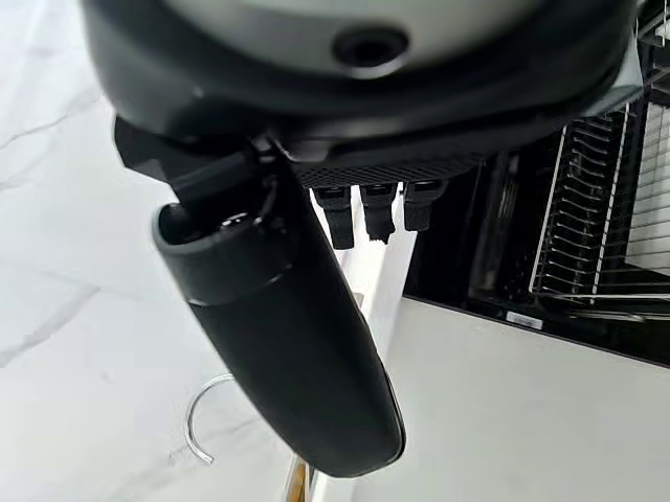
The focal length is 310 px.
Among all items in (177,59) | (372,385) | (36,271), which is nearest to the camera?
(177,59)

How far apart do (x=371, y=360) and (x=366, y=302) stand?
14.48 inches

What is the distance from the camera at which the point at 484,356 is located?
1.590 feet

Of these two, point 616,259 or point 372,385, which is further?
point 616,259

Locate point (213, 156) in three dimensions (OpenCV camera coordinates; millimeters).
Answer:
(-20, -18, 54)

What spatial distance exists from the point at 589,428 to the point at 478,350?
0.710 ft

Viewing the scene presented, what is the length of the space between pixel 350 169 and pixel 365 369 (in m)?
0.05

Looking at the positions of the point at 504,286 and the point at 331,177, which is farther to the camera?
the point at 504,286

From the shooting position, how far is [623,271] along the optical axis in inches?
19.55

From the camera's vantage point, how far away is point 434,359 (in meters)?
0.48

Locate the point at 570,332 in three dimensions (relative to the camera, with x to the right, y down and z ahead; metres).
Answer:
(0.370, 0.107, 0.492)

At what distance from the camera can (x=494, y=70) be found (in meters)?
0.04

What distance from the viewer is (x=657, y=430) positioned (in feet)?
1.64

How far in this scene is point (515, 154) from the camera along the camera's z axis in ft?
1.66

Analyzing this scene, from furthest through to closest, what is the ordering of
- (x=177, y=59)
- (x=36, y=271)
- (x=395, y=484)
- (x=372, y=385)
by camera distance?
(x=36, y=271) → (x=395, y=484) → (x=372, y=385) → (x=177, y=59)

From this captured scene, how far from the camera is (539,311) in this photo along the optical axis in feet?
1.60

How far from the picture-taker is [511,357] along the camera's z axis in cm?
48.8

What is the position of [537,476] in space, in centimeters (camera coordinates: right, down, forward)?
(31.2, 32.3, 47.9)

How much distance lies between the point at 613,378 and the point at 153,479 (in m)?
0.87

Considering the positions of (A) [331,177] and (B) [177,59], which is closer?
(B) [177,59]

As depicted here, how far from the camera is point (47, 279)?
0.58 meters

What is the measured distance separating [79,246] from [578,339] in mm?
876
